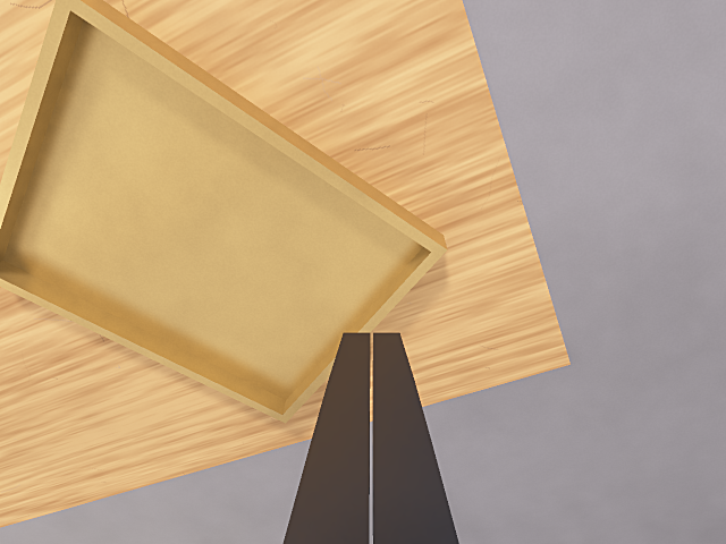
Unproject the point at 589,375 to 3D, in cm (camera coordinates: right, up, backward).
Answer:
(10.9, -5.0, -22.3)

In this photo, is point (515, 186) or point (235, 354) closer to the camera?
point (515, 186)

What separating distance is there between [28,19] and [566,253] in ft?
0.685

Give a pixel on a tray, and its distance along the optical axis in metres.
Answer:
(193,218), 0.181 metres

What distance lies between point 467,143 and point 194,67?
0.097 m

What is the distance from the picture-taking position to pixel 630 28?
0.146 m

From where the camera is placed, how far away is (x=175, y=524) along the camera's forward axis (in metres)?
0.301

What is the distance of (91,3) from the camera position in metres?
0.138

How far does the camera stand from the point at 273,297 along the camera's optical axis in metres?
0.200

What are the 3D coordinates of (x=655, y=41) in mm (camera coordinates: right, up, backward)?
(93, 74, -148)

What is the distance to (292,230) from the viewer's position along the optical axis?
7.21 inches

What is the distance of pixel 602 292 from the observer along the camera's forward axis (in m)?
0.198

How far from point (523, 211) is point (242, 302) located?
123 mm

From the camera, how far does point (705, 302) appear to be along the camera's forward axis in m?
0.199

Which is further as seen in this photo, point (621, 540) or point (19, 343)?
point (621, 540)

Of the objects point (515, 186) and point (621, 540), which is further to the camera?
point (621, 540)

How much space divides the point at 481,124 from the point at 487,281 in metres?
0.067

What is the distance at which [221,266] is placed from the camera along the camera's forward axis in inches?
7.59
